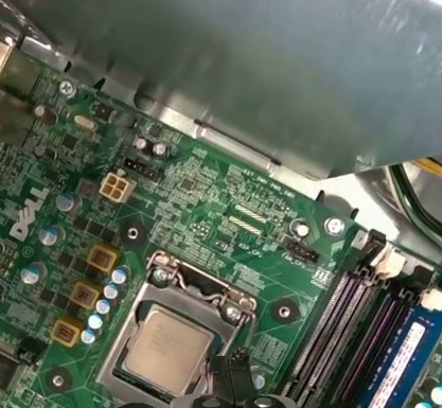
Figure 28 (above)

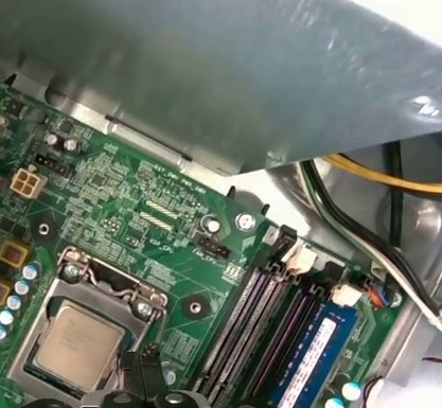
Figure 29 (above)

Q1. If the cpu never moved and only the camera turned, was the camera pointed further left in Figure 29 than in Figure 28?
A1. no

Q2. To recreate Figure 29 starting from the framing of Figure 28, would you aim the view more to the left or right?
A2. right

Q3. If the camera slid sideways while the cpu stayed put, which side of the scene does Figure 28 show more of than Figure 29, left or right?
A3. left

